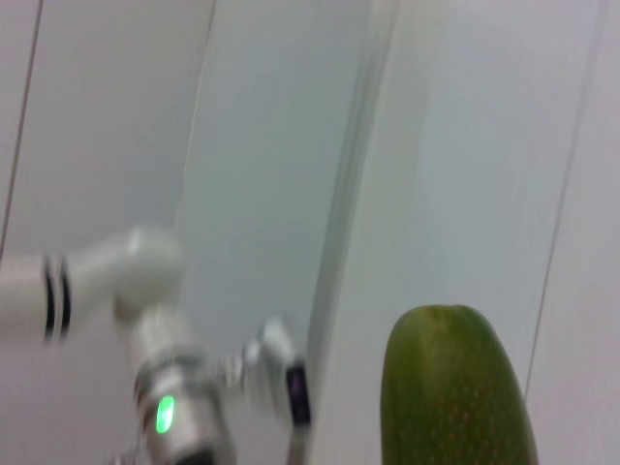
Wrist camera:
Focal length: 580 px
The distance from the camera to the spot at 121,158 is 0.926 meters.
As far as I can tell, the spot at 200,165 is 0.956 meters from the camera.
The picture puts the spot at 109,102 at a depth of 0.905 meters.
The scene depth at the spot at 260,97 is 0.959 meters.
